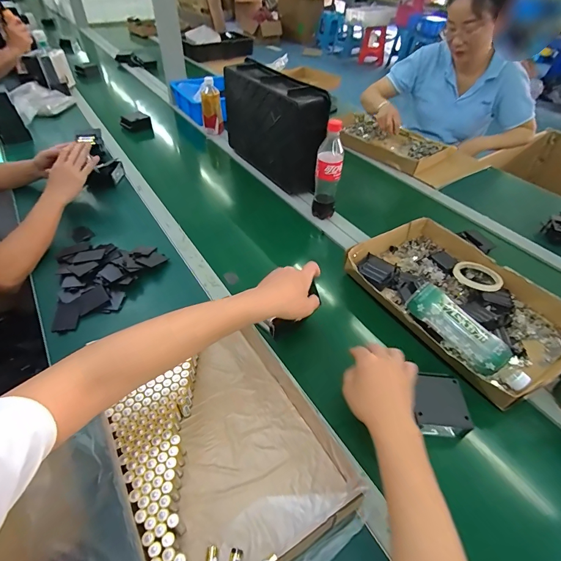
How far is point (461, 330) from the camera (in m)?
0.566
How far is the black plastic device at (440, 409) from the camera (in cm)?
53.7
